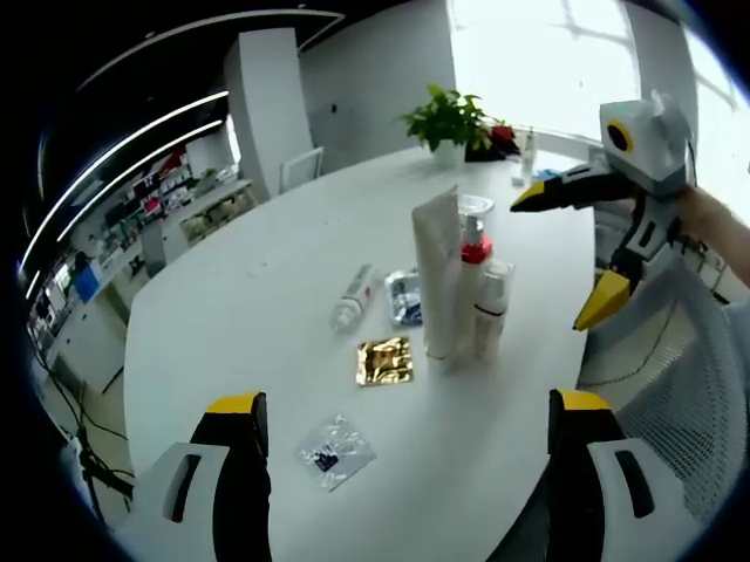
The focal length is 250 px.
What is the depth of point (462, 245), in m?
0.206
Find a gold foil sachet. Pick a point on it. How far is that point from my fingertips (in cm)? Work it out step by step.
Where the fingertips would meet: at (394, 383), depth ≈ 12.4 cm
Gold foil sachet: at (384, 361), depth ≈ 27.8 cm
Forward = object depth - fingertip depth = 27.8 - 12.4 = 15.4 cm
Right of the fingertips ≈ -1.4 cm
Down from the fingertips ≈ 3.4 cm
Distance = sqrt(forward^2 + right^2 + down^2) = sqrt(15.4^2 + (-1.4)^2 + 3.4^2) = 15.8 cm
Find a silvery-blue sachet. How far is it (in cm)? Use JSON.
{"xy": [403, 296], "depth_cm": 35.5}
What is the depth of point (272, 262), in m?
0.495
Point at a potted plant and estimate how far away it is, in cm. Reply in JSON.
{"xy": [449, 117], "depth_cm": 80.0}
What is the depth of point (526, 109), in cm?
150.5
